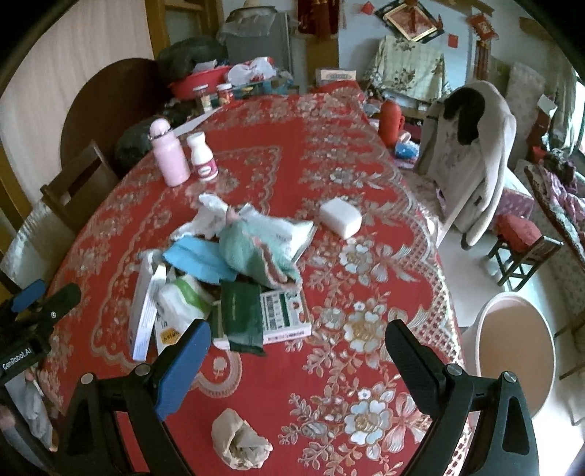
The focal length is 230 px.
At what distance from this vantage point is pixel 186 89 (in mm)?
961

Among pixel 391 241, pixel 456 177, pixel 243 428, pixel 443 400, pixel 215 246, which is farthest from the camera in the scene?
pixel 456 177

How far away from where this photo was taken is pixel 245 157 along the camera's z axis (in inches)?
20.07

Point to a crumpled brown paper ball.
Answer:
[239,441]

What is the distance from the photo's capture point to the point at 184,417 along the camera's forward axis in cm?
18.5

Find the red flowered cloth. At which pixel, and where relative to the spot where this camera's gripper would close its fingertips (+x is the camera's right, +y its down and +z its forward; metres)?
(347, 256), offset (0.074, -0.042, 0.177)

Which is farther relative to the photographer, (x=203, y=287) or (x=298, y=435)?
(x=203, y=287)

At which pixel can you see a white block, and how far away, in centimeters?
(340,217), 31.2 centimeters

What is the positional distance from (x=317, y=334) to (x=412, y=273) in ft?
0.520

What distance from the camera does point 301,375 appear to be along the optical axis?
216 mm

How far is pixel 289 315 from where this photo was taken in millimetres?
228

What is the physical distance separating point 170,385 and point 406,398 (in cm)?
23.0

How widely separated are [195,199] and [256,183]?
5.10 inches

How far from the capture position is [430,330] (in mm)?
230

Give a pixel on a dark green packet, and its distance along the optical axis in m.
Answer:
(242, 316), 0.211 m

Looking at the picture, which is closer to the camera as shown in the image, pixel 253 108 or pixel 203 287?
pixel 203 287

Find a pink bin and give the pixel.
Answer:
(512, 351)

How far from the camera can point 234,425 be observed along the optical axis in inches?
6.21

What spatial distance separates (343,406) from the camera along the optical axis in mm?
192

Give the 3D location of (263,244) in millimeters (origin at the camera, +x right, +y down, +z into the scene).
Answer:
(-33, -18, 247)

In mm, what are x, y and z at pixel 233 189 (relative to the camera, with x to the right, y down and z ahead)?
(-121, -141, 424)

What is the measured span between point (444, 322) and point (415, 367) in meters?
0.218

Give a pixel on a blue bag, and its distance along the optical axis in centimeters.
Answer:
[200, 262], 26.3 centimeters
